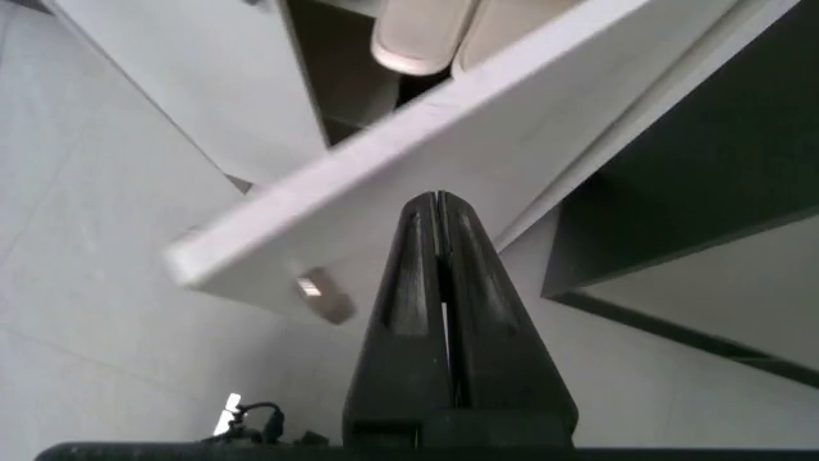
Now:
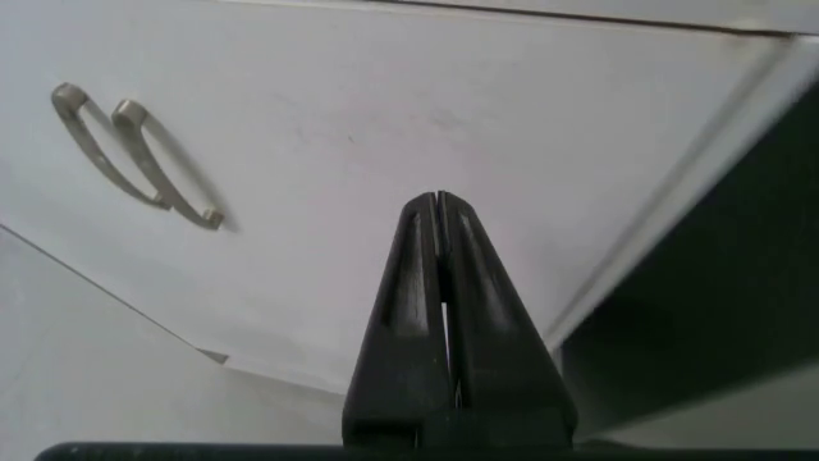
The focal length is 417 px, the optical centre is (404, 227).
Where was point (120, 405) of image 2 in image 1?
[157, 213]
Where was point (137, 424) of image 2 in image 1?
[173, 231]
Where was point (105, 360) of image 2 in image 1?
[139, 172]
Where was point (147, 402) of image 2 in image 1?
[181, 214]
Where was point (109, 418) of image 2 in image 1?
[148, 223]
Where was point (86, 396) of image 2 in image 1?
[125, 201]
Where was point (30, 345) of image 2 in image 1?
[66, 149]
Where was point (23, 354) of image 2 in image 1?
[62, 156]
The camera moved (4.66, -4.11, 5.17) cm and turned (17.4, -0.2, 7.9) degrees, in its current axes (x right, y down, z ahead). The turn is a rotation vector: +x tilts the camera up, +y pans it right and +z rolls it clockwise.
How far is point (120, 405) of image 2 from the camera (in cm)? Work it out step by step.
Match in image 1: (157, 213)
Lens distortion: small
Without the rotation = (157, 213) rotated by (-17.4, 0.2, -7.9) degrees = (156, 378)
Parallax in x = 156 - 120 = 36 px
Pixels from centre = 156 - 404 = -248 px
Depth = (focal length × move right - pixels from centre × move ahead) / parallax = (417 × 4.66 - (-248) × 5.17) / 36 = (1943.22 - (-1282.16)) / 36 = 3225.38 / 36 = 89.6 cm
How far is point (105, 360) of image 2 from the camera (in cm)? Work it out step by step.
Match in image 1: (139, 172)
Lens distortion: small
Without the rotation = (139, 172) rotated by (-17.4, 0.2, -7.9) degrees = (140, 337)
Parallax in x = 140 - 105 = 35 px
Pixels from centre = 140 - 404 = -264 px
Depth = (focal length × move right - pixels from centre × move ahead) / parallax = (417 × 4.66 - (-264) × 5.17) / 35 = (1943.22 - (-1364.88)) / 35 = 3308.1 / 35 = 94.5 cm
